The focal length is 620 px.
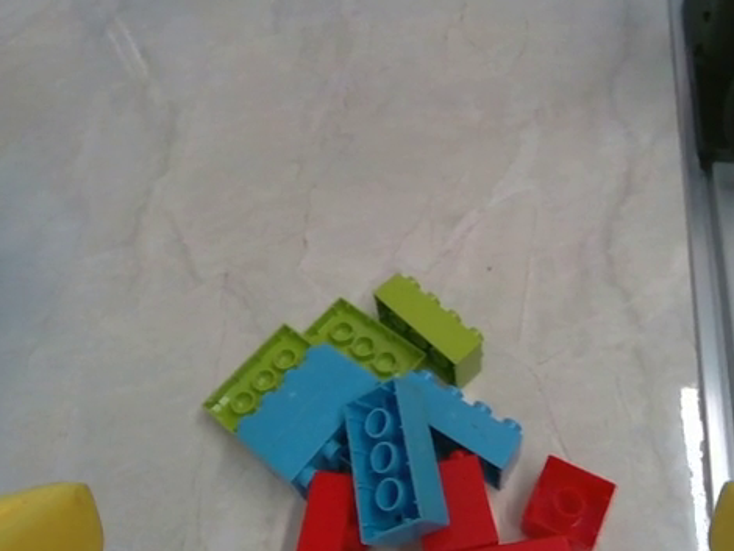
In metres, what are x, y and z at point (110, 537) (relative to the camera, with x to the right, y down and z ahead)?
(-0.126, 0.129, 0.305)

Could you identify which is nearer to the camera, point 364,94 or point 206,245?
point 206,245

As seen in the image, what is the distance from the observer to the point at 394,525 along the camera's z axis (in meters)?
0.249

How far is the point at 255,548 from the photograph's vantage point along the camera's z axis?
0.291m

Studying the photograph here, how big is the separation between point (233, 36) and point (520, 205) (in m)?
0.328

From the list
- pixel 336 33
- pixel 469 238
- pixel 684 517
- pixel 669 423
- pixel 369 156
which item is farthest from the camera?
pixel 336 33

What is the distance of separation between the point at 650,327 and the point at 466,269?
4.31 inches

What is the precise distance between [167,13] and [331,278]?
38.6cm

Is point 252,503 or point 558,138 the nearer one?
point 252,503

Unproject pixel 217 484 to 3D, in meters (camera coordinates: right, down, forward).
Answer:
(-0.075, 0.106, 0.313)

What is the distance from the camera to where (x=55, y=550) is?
0.084 meters

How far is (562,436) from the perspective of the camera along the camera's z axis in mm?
300

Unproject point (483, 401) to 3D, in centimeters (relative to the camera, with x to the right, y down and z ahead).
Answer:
(6.1, 6.6, 31.7)

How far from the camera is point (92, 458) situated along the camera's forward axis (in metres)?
0.332

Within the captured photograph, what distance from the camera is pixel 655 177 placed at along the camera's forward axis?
0.393 metres

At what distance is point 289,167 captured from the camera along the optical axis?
44.8 centimetres

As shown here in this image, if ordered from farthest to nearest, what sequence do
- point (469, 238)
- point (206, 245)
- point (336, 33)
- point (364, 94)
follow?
1. point (336, 33)
2. point (364, 94)
3. point (206, 245)
4. point (469, 238)

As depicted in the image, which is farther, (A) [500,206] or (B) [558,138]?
(B) [558,138]

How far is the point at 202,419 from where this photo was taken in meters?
0.336

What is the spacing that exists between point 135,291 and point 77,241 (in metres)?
0.071

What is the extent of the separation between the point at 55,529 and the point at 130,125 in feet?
1.555

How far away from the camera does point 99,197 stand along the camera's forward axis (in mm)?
458
